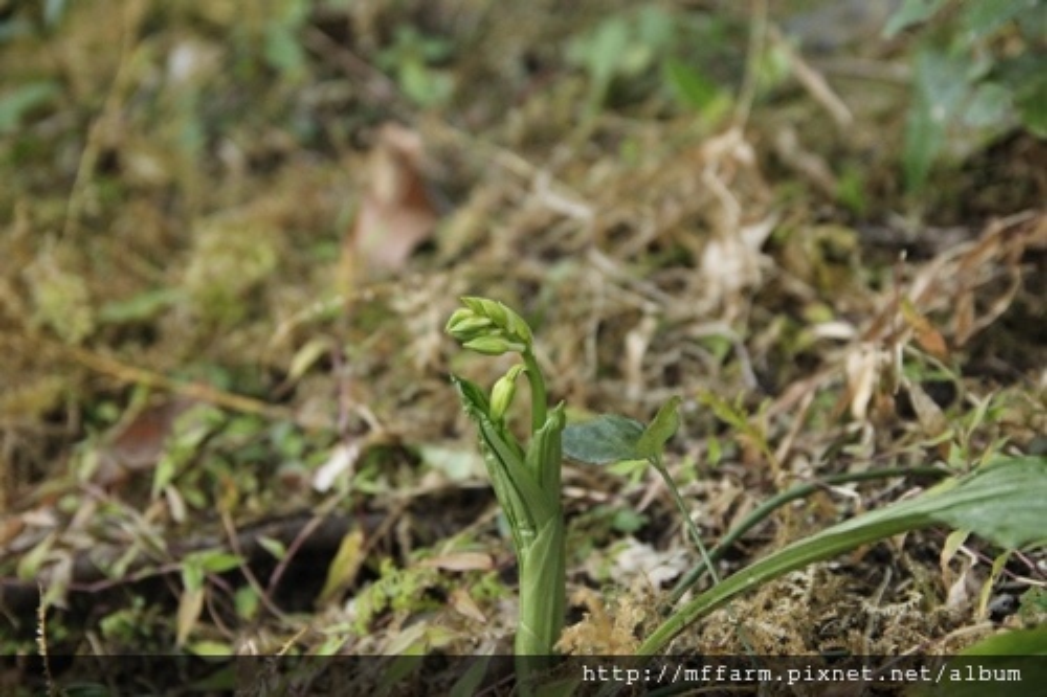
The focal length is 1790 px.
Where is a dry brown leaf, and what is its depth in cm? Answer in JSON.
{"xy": [390, 208], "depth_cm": 91.5}
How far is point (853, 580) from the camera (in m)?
0.618
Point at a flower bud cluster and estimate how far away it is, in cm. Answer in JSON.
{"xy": [488, 327], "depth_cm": 57.8}
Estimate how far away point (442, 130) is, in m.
0.988
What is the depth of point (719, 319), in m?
0.794
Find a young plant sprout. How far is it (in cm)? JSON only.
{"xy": [518, 465], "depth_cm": 57.4}
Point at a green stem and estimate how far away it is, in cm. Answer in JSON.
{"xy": [685, 518], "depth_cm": 59.0}
